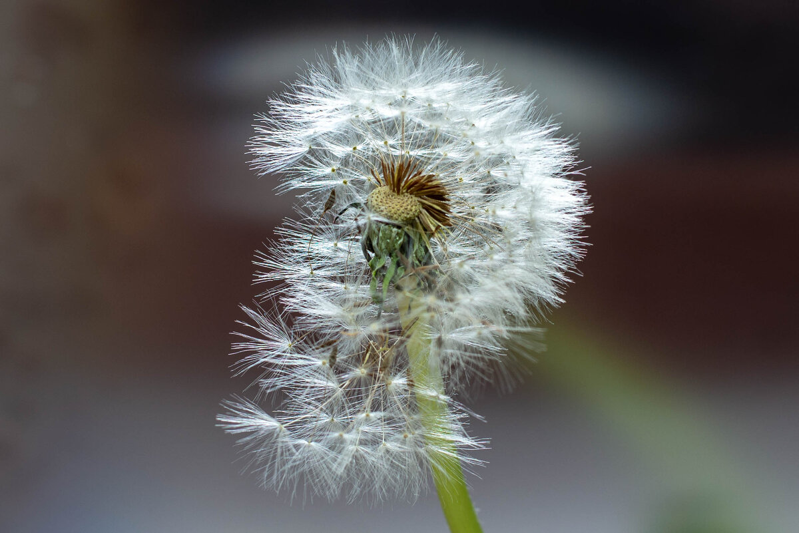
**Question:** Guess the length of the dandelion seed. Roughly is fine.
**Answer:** I'd put the dandelion seed at 50 mm.

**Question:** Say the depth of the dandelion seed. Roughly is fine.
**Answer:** It's 88 mm away.

